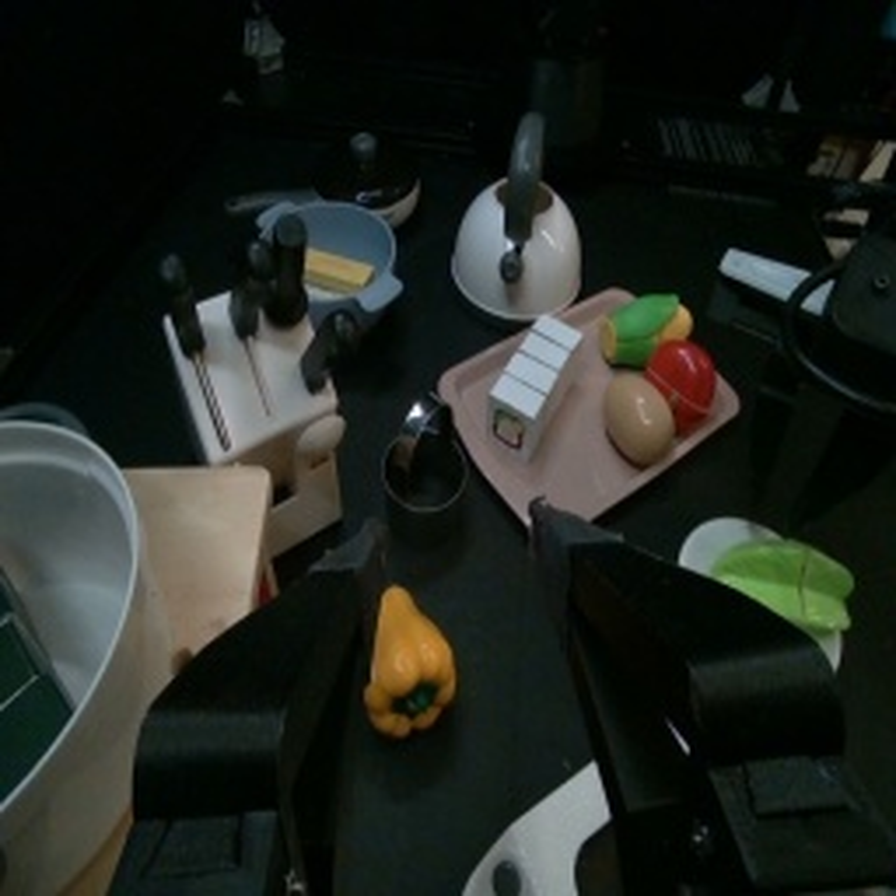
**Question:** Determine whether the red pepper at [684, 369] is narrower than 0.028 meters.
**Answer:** no

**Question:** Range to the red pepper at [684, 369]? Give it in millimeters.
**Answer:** approximately 414 millimeters

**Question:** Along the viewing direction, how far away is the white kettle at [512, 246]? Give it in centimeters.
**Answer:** approximately 46.5 centimeters

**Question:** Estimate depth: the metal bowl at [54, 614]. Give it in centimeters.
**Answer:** approximately 20.6 centimeters

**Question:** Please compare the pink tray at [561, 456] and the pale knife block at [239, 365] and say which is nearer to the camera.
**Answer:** the pale knife block

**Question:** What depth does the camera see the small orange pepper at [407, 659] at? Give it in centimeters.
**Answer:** approximately 27.8 centimeters

